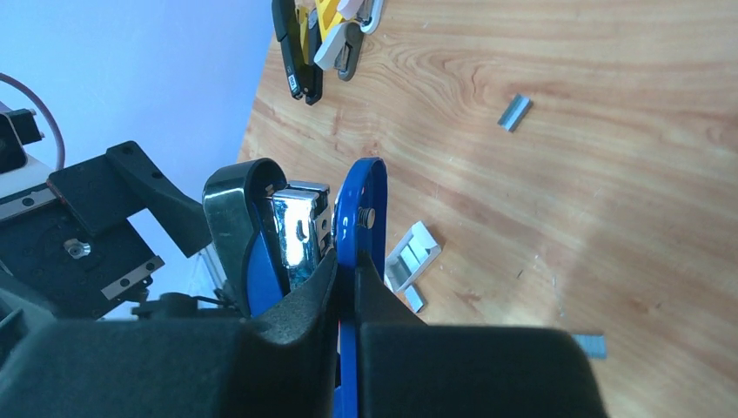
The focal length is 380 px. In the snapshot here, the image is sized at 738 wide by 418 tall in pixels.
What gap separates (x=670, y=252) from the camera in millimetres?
198

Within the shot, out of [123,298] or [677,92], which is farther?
[123,298]

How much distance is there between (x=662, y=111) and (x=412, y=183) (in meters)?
0.20

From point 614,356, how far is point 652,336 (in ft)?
0.07

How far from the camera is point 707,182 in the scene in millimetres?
190

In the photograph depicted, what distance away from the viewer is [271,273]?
0.472 feet

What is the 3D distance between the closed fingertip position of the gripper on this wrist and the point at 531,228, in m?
0.16

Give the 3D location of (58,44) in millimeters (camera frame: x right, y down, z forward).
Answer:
(-490, -258, 593)

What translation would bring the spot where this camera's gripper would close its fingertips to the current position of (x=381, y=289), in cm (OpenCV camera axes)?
(1.0, 0.2, -5.1)

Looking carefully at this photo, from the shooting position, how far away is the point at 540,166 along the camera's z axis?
26.1cm

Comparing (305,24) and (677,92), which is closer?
(677,92)

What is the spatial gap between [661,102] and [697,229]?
0.07 meters

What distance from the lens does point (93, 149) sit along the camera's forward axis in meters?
0.67

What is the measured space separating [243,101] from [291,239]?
706mm

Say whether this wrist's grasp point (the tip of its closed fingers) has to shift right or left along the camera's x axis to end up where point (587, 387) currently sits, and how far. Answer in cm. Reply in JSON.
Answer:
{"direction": "right", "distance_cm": 2.4}

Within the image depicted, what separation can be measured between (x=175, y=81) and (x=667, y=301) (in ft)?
2.52

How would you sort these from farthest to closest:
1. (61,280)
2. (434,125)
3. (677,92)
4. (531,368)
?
1. (434,125)
2. (61,280)
3. (677,92)
4. (531,368)

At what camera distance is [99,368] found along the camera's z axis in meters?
0.03

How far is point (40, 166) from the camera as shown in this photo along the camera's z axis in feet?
0.86

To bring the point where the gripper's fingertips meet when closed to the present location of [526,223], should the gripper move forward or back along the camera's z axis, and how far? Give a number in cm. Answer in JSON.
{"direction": "forward", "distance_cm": 11.4}

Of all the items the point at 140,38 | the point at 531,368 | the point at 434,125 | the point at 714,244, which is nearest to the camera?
the point at 531,368

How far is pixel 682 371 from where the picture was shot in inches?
7.37

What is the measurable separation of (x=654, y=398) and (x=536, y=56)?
0.23 metres

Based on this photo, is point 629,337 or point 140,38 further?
point 140,38

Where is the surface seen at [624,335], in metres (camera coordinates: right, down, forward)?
(0.145, 0.072, 0.208)

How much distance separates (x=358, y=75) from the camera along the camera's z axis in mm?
453

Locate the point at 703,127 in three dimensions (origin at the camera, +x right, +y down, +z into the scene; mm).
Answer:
(177, -41, 194)
